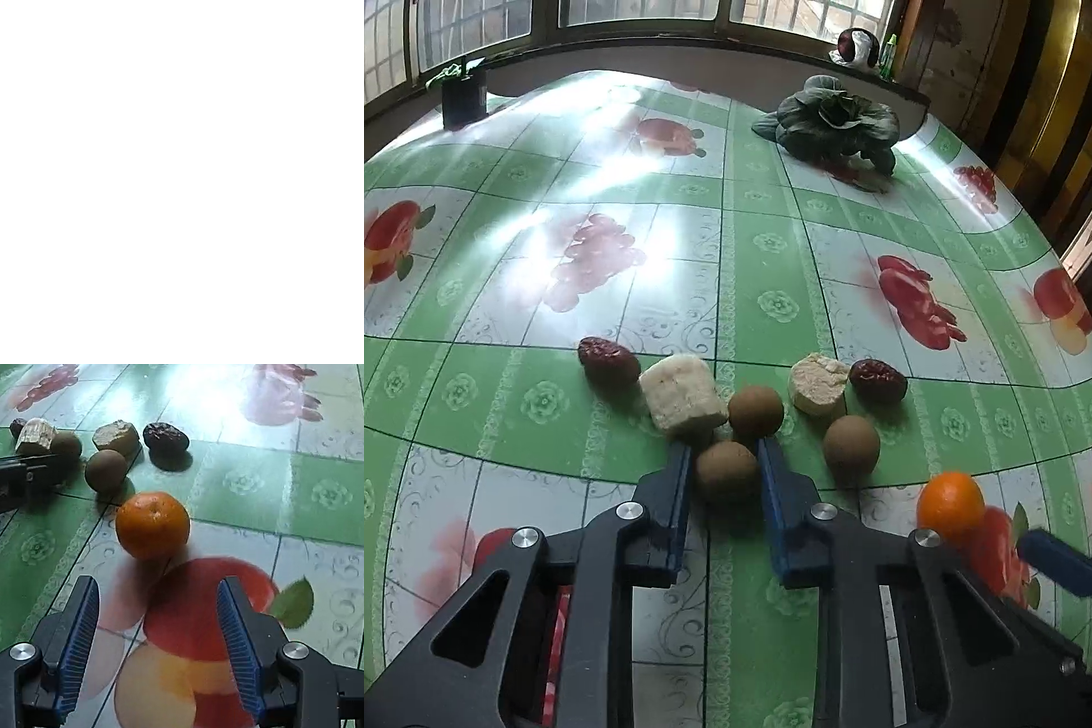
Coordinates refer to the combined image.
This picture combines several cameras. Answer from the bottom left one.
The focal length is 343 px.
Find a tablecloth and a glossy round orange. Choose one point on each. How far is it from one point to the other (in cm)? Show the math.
Tablecloth: at (343, 494), depth ≈ 16.2 cm
Glossy round orange: at (152, 526), depth ≈ 14.8 cm
Offset across the image ≈ 10.3 cm
Depth offset = 16.2 - 14.8 = 1.4 cm
Total distance = √(offset across the image² + depth offset²) = √(10.3² + 1.4²) = 10.4 cm
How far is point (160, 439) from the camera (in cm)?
20.3
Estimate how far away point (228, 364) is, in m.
0.269
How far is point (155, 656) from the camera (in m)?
0.134
